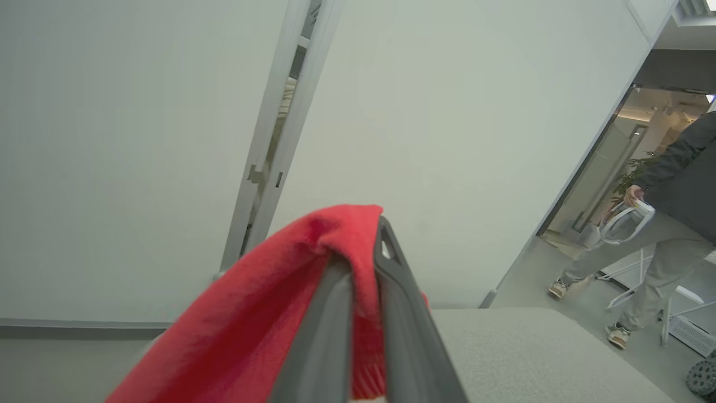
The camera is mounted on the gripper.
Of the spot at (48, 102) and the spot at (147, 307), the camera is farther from the spot at (147, 307).
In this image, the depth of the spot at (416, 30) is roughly 54.1 centimeters.
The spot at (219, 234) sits 62.9 centimeters from the camera.
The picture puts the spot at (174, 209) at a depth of 57.1 centimeters.
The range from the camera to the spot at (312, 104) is 56.2 centimeters.
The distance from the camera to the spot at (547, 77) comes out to 69.5 centimeters.
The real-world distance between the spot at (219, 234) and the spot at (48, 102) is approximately 35.5 centimeters.
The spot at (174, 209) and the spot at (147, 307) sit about 25.9 centimeters from each other.
